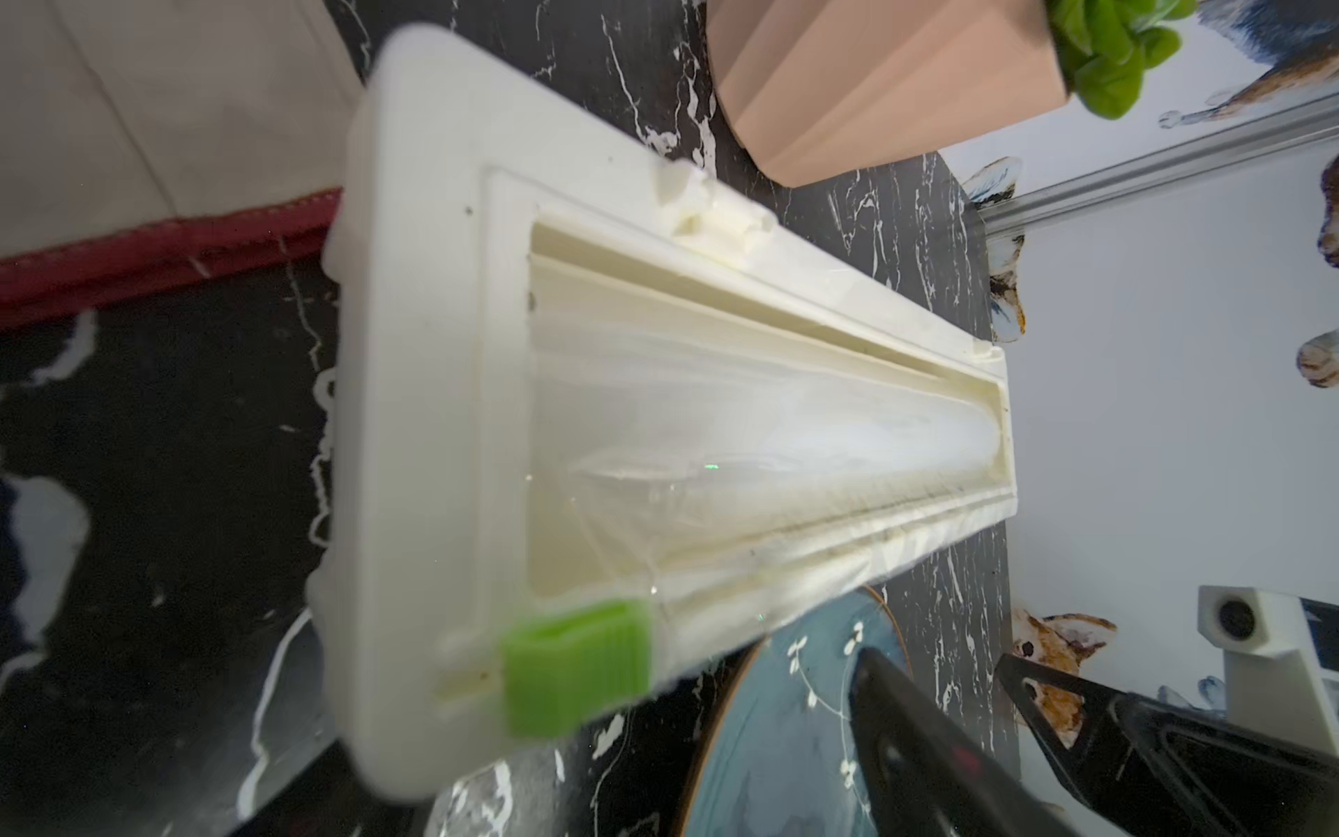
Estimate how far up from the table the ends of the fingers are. roughly 6.4 centimetres
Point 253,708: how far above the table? roughly 0.0 centimetres
